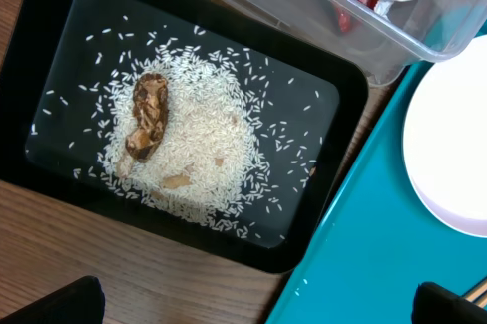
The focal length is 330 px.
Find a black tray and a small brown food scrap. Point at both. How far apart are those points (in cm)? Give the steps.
Black tray: at (51, 55), depth: about 27.2 cm
Small brown food scrap: at (175, 182), depth: about 29.1 cm
Difference in the image plane: about 14.8 cm
Depth difference = 29.1 - 27.2 = 1.9 cm
Distance = sqrt(difference in the image plane^2 + depth difference^2) = sqrt(14.8^2 + 1.9^2) = 14.9 cm
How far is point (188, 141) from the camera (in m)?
0.287
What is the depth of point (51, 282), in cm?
29.9
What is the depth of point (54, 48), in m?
0.272
